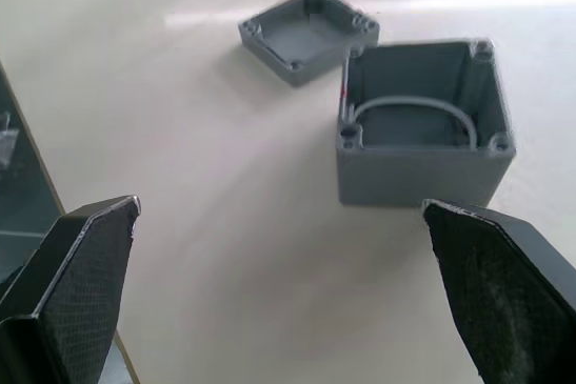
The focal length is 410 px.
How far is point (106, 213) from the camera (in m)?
0.084
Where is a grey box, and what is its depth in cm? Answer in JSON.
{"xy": [465, 140], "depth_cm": 20.8}
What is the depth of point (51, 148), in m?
0.291
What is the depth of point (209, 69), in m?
0.299
